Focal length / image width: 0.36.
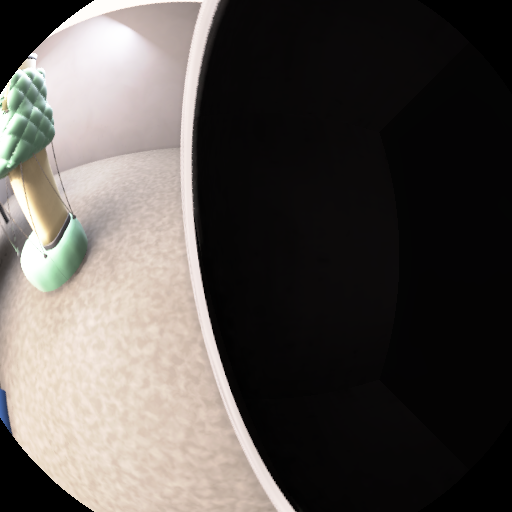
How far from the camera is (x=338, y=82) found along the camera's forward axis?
0.208ft

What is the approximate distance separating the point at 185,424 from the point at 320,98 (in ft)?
2.865

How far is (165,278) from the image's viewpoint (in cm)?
85.0

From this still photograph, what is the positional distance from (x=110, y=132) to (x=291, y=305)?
3022mm

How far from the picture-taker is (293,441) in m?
0.183

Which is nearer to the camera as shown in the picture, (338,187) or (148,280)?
(338,187)

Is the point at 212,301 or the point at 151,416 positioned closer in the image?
the point at 151,416

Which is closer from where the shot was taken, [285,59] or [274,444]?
[285,59]

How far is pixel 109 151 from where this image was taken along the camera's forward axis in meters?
1.723

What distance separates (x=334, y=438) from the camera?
0.100 m

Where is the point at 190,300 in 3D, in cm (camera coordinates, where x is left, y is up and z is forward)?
(30.9, -21.0, 80.6)

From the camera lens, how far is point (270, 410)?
266mm

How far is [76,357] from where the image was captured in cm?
44.5

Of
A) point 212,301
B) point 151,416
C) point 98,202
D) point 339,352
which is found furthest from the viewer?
point 98,202

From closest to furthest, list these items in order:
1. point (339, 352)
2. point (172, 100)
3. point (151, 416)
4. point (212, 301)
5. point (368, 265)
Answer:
point (368, 265) < point (339, 352) < point (151, 416) < point (212, 301) < point (172, 100)

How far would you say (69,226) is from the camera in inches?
25.40

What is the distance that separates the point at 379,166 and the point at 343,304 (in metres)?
0.079

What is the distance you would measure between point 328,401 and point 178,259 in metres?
0.971

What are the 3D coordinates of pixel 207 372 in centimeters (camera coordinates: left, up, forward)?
(19.4, -46.5, 60.9)

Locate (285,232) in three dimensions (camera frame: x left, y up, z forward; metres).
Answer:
(-0.025, 0.020, 0.152)

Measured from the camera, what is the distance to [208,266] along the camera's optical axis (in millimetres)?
731

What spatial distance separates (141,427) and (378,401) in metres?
0.826

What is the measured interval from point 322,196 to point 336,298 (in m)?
0.064
